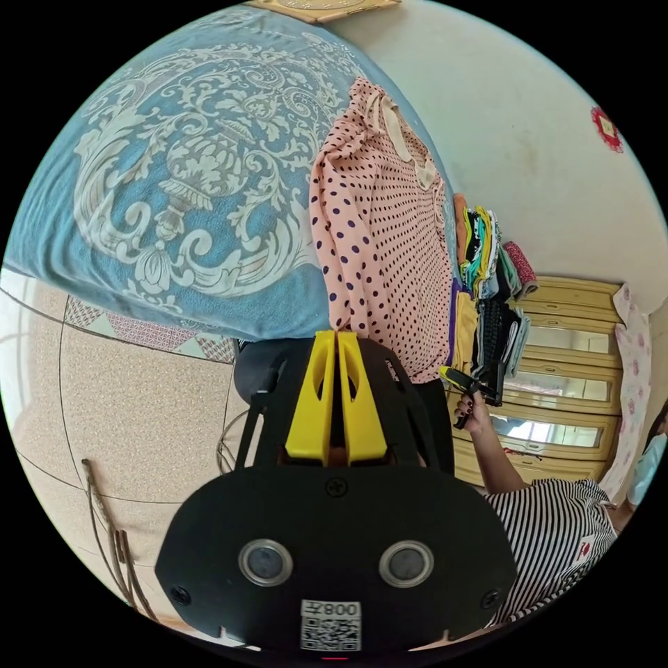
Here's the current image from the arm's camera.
Between the point at (229, 222) and the point at (274, 284), the one closer to the camera is the point at (229, 222).
Measured point to point, the point at (312, 290) and the point at (433, 316) are 48.8 centimeters apart.
The point at (312, 290) sits 21.9 centimeters from the camera.
The camera's distance to the point at (189, 381) comes out to 66.5 centimeters.
From where the picture was taken, the point at (405, 502) is about 4.2 centimeters away.
When the point at (470, 339) and the point at (433, 316) are compared by distance to the camera, the closer is the point at (433, 316).
The vector from the point at (229, 222) to the point at (189, 381) has a length of 78.7 centimeters.
